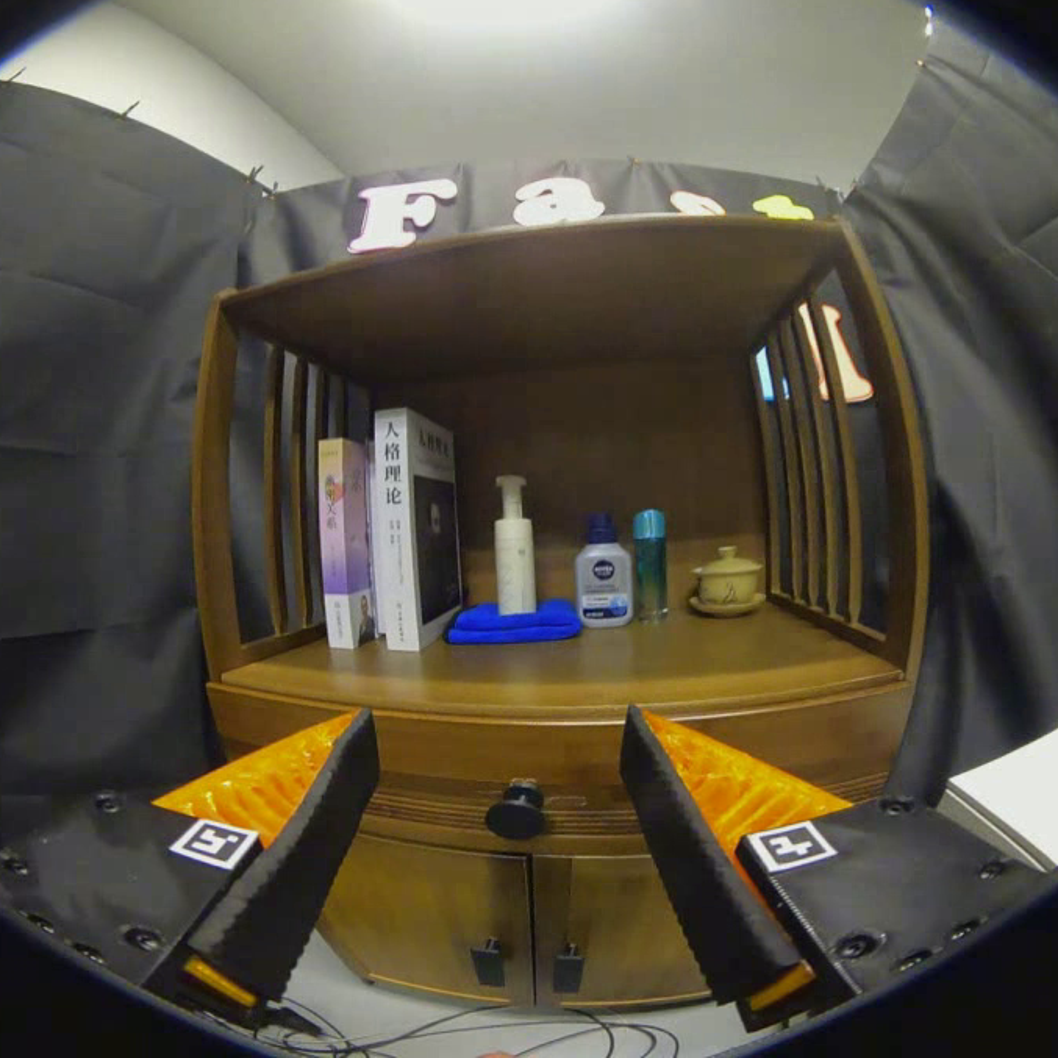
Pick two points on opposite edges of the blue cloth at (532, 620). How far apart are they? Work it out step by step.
True size: about 13.0 cm
Endpoints: (450, 626), (577, 618)
Size in the image = sqrt((577 - 450)^2 + (626 - 618)^2) = 127 px
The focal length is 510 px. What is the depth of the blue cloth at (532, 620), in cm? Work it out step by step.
Depth = focal length * true size / size in the image = 510 * 13.0 / 127 = 52.2 cm
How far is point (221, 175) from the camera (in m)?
1.003
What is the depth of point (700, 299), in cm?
44.3
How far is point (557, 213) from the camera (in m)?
1.233
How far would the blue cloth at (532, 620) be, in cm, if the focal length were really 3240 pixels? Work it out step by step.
Depth = focal length * true size / size in the image = 3240 * 13.0 / 127 = 331.7 cm
